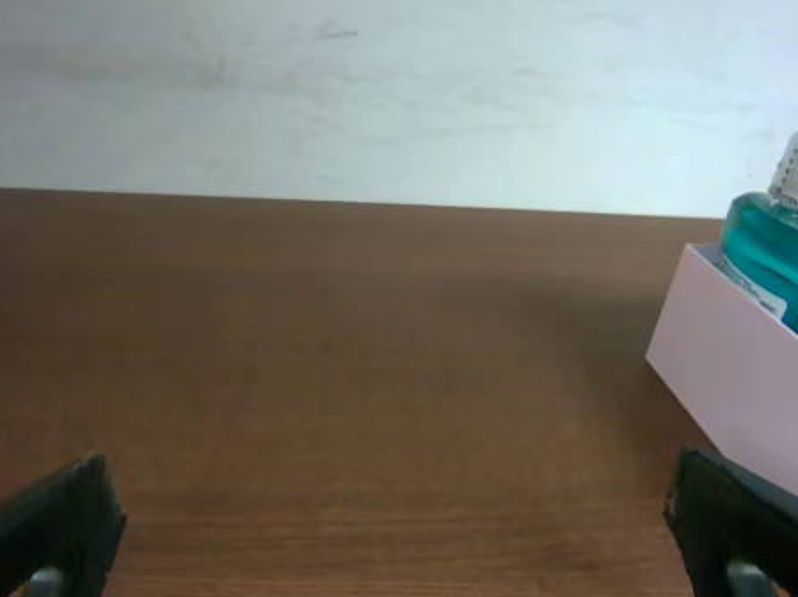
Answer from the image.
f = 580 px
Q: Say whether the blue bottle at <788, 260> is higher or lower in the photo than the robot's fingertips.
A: higher
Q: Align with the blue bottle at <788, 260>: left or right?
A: right
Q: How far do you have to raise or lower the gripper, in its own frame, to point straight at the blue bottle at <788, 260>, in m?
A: down by 0.051
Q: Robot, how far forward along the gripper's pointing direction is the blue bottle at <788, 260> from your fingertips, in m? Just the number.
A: 0.204
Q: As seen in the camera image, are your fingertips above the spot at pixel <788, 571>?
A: yes
